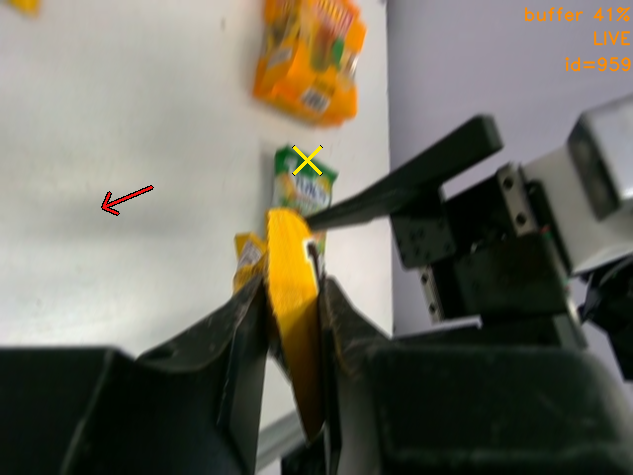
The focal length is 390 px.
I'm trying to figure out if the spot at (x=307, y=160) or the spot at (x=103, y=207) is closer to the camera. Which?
the spot at (x=103, y=207)
